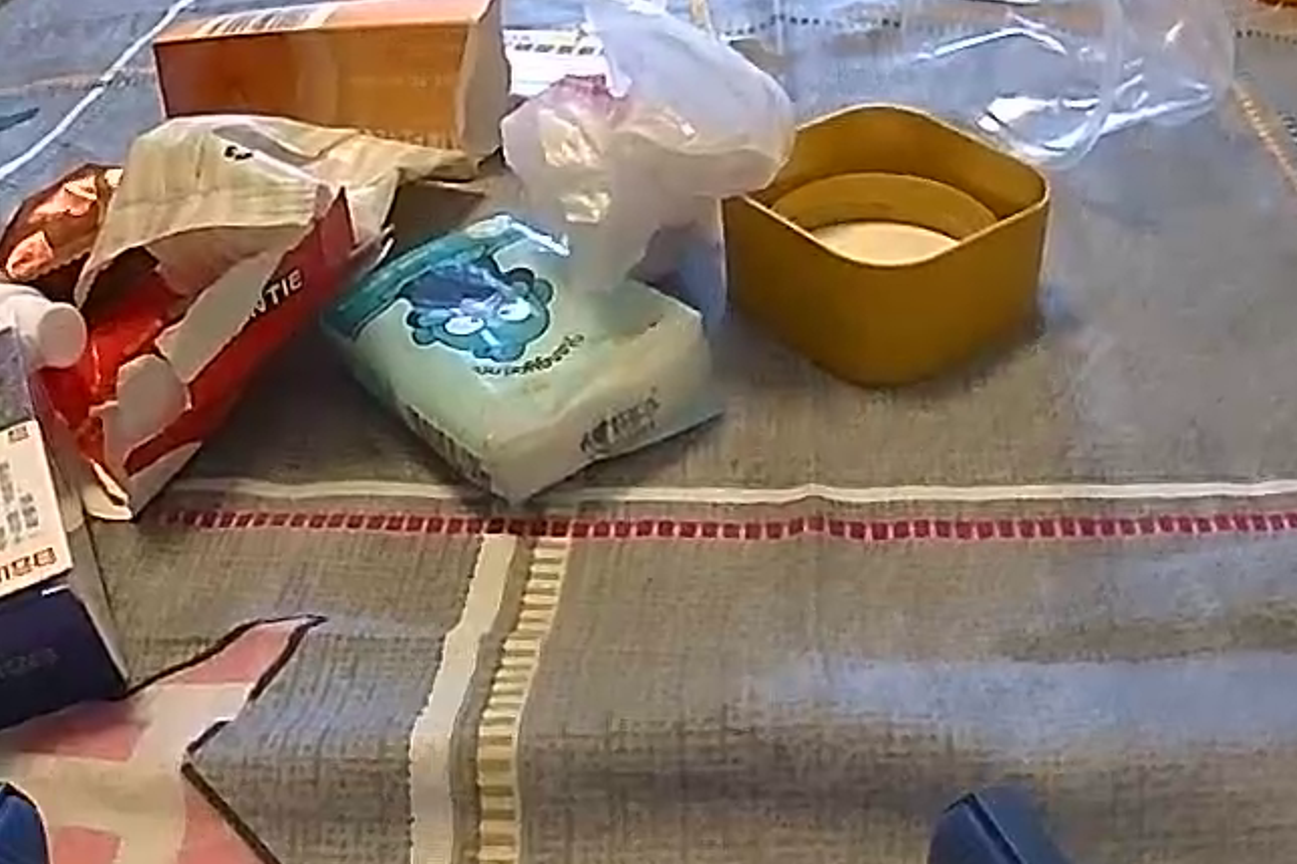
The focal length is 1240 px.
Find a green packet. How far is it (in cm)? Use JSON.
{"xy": [524, 379], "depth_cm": 24.0}
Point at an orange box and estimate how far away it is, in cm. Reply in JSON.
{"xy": [411, 69], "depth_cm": 33.8}
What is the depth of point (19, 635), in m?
0.197
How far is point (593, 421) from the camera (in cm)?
23.4
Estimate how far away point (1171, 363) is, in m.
0.242
